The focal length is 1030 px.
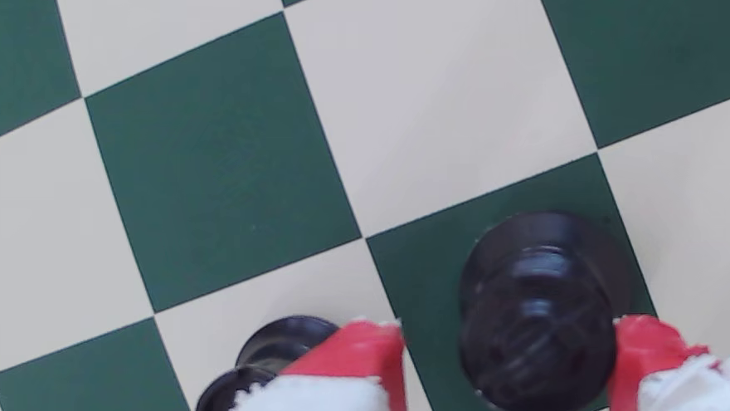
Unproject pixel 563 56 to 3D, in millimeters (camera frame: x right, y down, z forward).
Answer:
(30, -22, 152)

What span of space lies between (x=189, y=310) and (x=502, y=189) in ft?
0.176

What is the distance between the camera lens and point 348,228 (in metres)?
0.157

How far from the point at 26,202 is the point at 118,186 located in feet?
0.061

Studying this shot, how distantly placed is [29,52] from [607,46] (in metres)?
0.097

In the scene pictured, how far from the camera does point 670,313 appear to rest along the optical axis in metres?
0.150

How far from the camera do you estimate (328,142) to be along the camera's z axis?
15.7cm

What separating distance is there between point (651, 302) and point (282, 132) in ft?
0.204

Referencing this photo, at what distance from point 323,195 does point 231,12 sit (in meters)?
0.033

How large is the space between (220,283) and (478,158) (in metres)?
0.045

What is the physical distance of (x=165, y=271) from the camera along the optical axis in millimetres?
162

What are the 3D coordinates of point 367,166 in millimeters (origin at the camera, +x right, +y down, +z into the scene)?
(0, -6, 156)

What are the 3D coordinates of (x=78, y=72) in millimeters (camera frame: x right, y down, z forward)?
(-49, -21, 164)

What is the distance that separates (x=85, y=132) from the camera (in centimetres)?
16.4

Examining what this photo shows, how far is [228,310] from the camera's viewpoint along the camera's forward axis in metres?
0.160

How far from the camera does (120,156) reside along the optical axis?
0.535 feet

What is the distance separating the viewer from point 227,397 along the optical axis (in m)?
0.128

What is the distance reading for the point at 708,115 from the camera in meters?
0.148
